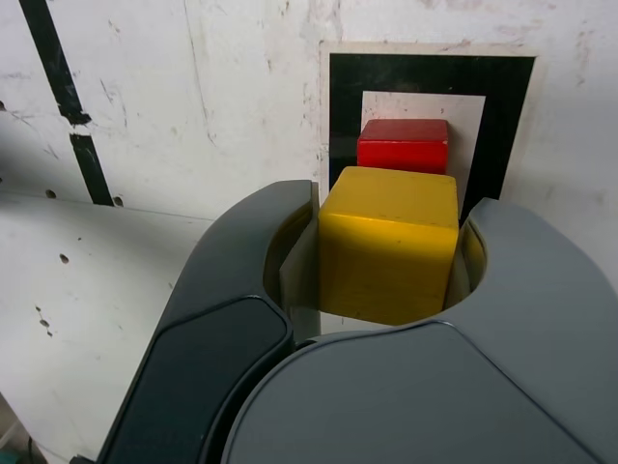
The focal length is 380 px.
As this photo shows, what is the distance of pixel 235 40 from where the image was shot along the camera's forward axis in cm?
20.5

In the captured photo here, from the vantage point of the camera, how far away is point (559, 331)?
0.211ft

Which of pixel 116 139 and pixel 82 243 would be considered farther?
pixel 82 243

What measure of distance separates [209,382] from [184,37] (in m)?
0.208

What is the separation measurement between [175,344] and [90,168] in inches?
10.23

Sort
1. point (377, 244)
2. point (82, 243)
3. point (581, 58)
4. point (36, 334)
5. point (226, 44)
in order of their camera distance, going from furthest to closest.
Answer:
1. point (36, 334)
2. point (82, 243)
3. point (226, 44)
4. point (581, 58)
5. point (377, 244)

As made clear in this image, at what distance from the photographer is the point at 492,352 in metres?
0.061

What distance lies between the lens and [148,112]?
243 millimetres

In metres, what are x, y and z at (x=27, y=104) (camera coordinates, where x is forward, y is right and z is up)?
(0.266, -0.199, 0.091)

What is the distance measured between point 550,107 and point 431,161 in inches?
2.85

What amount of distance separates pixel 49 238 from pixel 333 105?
0.285m

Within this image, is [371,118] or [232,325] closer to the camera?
[232,325]

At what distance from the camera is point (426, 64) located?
0.612 ft

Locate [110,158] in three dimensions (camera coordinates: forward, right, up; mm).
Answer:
(270, -141, 54)

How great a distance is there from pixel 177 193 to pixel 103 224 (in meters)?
0.084

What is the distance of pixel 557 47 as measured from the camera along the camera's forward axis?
0.554ft

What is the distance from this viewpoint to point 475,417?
53mm

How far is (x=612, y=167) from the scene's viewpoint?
0.611ft

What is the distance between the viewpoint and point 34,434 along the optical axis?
58.2cm

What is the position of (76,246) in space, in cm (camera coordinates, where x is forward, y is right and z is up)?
(32.9, -20.2, -1.3)

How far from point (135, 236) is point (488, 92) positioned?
0.876 feet

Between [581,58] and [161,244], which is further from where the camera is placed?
[161,244]

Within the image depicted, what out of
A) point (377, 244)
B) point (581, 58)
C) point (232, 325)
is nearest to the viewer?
point (232, 325)
